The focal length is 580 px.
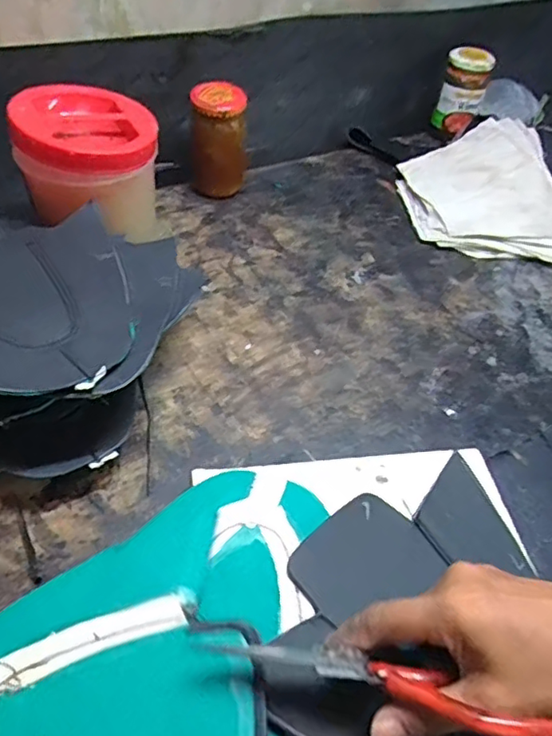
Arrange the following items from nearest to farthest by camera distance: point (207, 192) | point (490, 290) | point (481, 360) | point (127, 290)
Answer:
point (127, 290) < point (481, 360) < point (490, 290) < point (207, 192)

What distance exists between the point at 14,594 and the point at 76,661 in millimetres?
75

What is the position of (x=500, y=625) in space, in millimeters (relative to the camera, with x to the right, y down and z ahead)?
(104, 119, 266)

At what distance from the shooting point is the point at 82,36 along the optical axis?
1.892 ft

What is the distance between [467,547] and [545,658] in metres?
0.13

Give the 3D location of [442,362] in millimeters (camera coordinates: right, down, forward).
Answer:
(156, -5, 540)

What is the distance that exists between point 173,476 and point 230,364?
12.3cm

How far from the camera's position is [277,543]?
37.6 cm

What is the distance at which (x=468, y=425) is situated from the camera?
0.49m

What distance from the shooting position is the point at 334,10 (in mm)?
693

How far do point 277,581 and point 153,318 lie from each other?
0.20 metres

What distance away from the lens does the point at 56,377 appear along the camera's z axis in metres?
0.36

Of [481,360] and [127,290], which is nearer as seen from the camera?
[127,290]

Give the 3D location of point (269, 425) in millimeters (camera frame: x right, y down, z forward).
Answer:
(-6, 47, 475)

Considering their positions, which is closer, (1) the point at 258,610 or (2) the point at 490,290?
(1) the point at 258,610

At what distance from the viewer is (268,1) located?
646 mm

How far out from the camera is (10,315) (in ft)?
1.30

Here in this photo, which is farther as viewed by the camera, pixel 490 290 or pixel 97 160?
pixel 490 290

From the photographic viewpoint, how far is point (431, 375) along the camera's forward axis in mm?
528

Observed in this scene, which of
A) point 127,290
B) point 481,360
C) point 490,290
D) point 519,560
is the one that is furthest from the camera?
point 490,290

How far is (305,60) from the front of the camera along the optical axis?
2.332 feet

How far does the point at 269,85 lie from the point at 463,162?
260mm

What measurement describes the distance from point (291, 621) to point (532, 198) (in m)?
0.58
